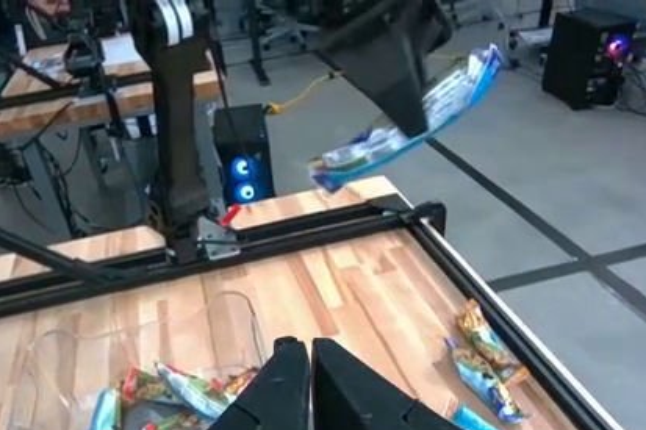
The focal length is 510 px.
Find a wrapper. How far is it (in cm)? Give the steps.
Location: (457, 88)
Endpoints: (318, 185), (501, 58)
Apparent size = sqrt((501 - 318)^2 + (185 - 58)^2) = 223 px
True size: about 13.6 cm
Depth = focal length * true size / apparent size = 510 * 13.6 / 223 = 31.1 cm
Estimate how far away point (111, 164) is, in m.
2.998
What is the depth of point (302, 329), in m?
0.692
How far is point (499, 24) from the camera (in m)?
4.770
